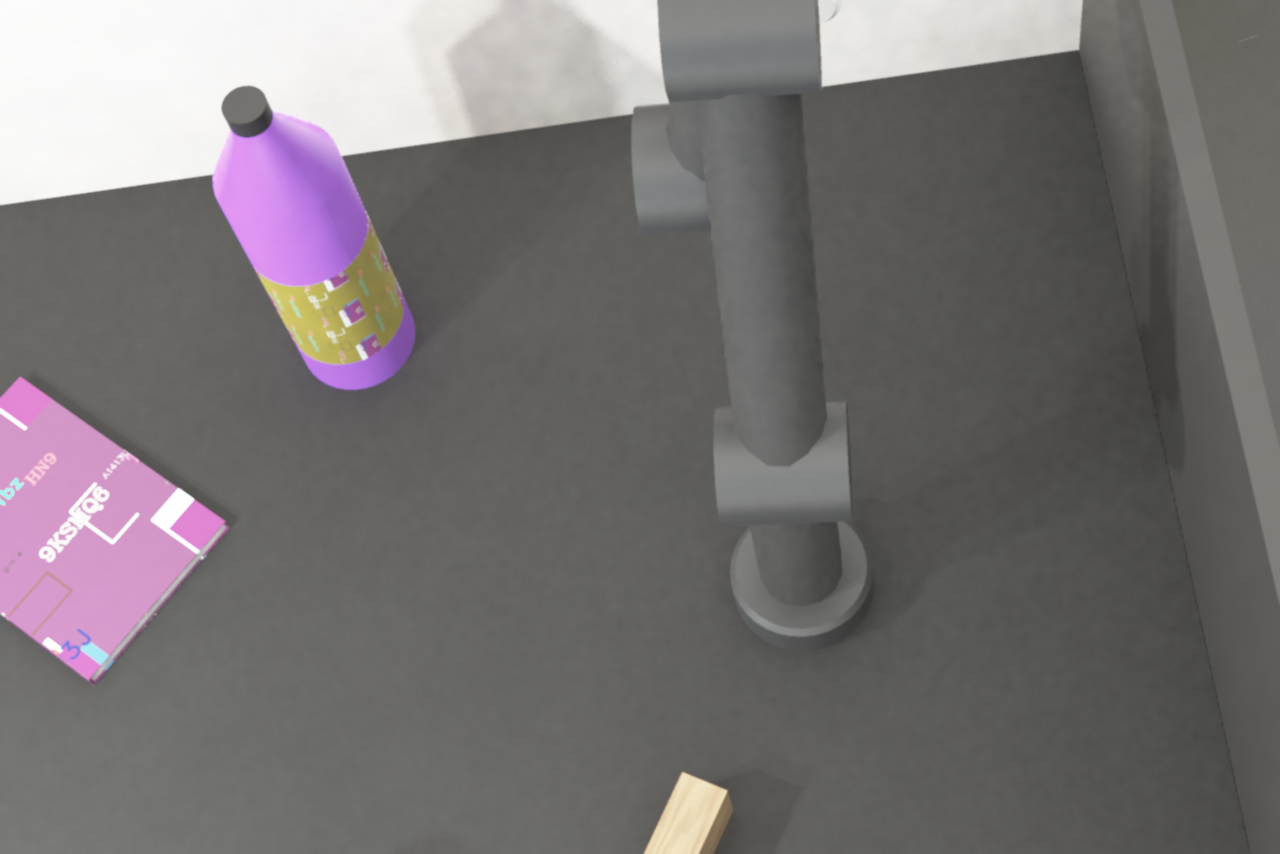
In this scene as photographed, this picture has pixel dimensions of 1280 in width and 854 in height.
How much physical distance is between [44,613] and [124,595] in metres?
0.06

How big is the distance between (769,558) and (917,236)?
13.40 inches

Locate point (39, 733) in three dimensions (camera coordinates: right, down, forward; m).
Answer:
(-0.428, 0.219, 1.606)

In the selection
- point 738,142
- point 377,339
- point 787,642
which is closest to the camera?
point 738,142

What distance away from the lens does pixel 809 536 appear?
1439 mm

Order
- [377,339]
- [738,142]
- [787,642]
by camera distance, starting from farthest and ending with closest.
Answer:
[377,339] > [787,642] > [738,142]

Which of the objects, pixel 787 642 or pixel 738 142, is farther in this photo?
pixel 787 642

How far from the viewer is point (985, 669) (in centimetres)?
153.7

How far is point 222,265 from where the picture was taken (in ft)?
5.79

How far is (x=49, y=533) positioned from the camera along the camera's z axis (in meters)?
1.66

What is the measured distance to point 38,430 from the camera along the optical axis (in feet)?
5.59

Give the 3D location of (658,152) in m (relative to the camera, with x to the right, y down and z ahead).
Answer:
(0.010, -0.155, 1.274)

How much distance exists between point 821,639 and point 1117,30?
467 millimetres

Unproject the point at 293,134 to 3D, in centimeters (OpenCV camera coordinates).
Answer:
(-22.7, -19.2, 147.6)

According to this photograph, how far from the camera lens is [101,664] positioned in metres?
1.61

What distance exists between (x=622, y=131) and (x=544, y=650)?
1.435 feet

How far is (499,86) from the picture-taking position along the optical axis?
1735mm

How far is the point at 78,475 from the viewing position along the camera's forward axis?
168.3 cm

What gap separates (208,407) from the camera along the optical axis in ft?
5.61

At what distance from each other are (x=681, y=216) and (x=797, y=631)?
36.5 centimetres

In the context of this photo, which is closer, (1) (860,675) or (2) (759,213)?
(2) (759,213)

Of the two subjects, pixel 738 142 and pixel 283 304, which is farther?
pixel 283 304

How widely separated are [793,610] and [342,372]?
0.39 metres
